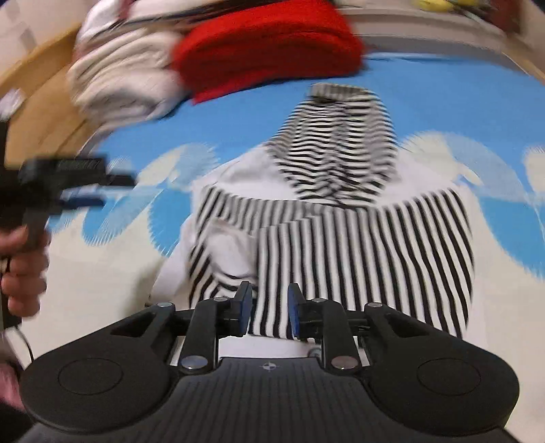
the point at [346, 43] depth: 52.9 centimeters
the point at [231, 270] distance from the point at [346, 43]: 63.9 centimeters
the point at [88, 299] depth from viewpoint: 40.4 centimeters
